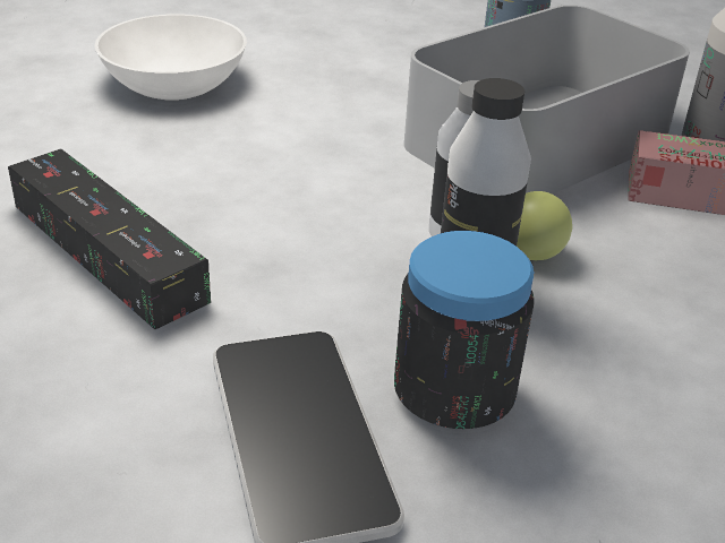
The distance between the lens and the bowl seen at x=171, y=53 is 92cm.
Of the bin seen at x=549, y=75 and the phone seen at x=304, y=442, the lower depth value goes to the phone.
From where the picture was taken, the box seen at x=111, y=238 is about 62cm away.
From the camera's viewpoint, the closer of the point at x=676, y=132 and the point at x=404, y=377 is the point at x=404, y=377.
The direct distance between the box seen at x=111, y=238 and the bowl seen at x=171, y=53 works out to 36cm.
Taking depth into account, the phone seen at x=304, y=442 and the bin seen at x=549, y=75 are 53cm apart.
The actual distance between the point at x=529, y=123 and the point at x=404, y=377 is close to 25cm.
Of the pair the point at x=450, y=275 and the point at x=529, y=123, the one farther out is the point at x=529, y=123.
